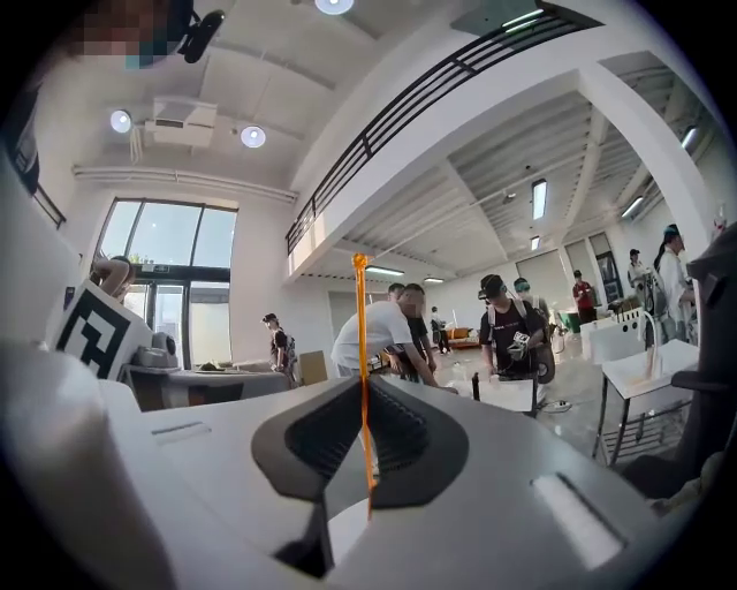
The camera depth at the spot at (371, 134) is 1.82 m.
The camera sees the spot at (511, 271) at a depth of 4.40 m.
The depth of the spot at (302, 211) is 3.36 m.
Along the optical axis, the spot at (430, 233) is offset behind the spot at (413, 178) by 1.63 m.
From the look of it, the spot at (379, 293) is 5.74 m from the camera.
Along the camera's viewing axis, the spot at (358, 249) is 3.00 m out.
The segment joining the spot at (379, 293) and the spot at (430, 233) has a length of 3.03 m.
